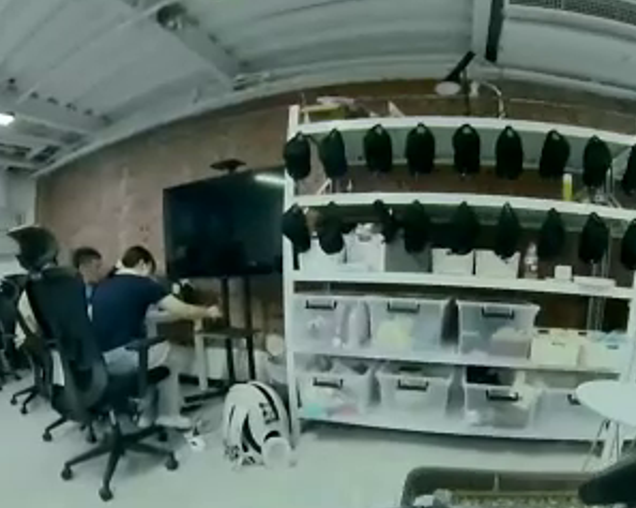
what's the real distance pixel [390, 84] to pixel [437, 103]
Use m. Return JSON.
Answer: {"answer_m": 0.39}
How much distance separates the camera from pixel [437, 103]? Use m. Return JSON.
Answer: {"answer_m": 2.27}
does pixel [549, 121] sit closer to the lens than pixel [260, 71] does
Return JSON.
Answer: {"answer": true}
